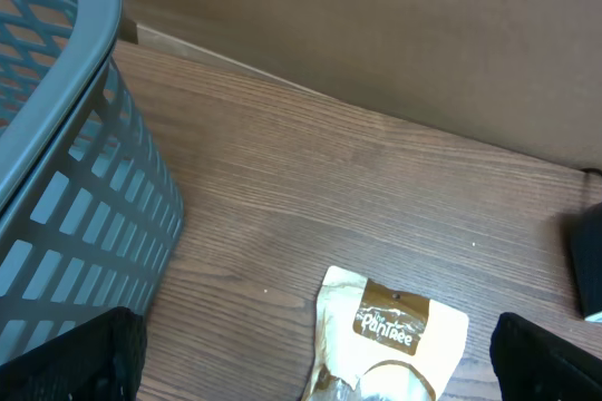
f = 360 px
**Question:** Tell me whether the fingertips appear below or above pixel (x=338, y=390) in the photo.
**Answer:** Above.

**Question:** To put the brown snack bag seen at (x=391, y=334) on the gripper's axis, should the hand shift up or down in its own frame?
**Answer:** down

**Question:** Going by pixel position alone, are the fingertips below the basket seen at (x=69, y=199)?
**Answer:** Yes.

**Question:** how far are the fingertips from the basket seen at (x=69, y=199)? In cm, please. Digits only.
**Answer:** 15.9

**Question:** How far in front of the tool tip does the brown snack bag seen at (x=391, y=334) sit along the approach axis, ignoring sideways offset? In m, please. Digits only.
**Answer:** 0.192

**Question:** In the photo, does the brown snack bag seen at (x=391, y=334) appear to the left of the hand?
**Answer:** No.

